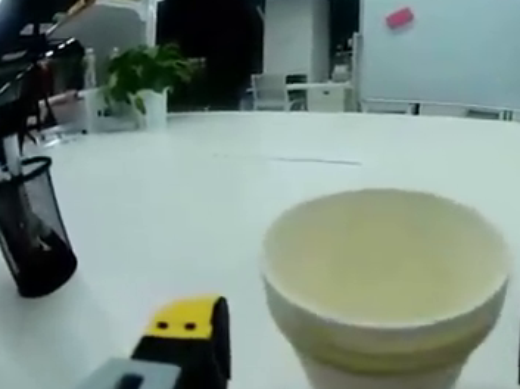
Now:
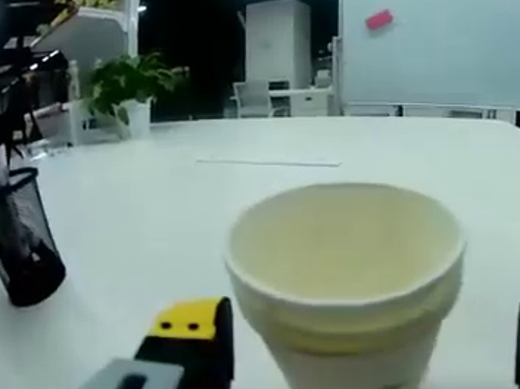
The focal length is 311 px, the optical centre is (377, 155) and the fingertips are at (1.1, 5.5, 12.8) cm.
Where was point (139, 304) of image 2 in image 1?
[147, 301]
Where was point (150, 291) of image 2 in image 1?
[162, 287]
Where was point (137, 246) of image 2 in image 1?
[151, 241]
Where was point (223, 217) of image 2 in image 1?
[242, 216]
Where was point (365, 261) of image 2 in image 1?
[401, 273]
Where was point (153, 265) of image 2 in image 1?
[167, 262]
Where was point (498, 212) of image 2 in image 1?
[518, 218]
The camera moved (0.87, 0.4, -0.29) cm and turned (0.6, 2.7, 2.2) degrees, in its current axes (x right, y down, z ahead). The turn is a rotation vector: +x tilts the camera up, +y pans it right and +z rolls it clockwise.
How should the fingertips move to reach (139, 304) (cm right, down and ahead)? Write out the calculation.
Match in image 1: (147, 301)
Lens distortion: too large to triangulate
Depth by eye ≈ 15.5 cm
Right of the camera ≈ -17.2 cm
Down from the camera ≈ 10.8 cm
Offset = (right, down, depth) - fingertips = (-17.2, 10.8, 15.5) - (1.1, 5.5, 12.8) = (-18.3, 5.3, 2.7) cm
Between the fingers? no
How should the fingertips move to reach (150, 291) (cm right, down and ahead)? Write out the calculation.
Match in image 1: (162, 287)
Lens distortion: too large to triangulate
Depth by eye ≈ 17.3 cm
Right of the camera ≈ -17.2 cm
Down from the camera ≈ 10.4 cm
Offset = (right, down, depth) - fingertips = (-17.2, 10.4, 17.3) - (1.1, 5.5, 12.8) = (-18.3, 4.9, 4.5) cm
Between the fingers? no
